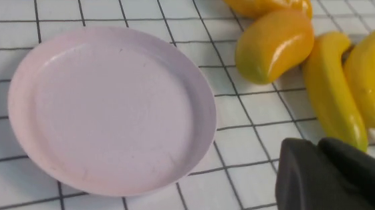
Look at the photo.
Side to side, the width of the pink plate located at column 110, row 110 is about 7in.
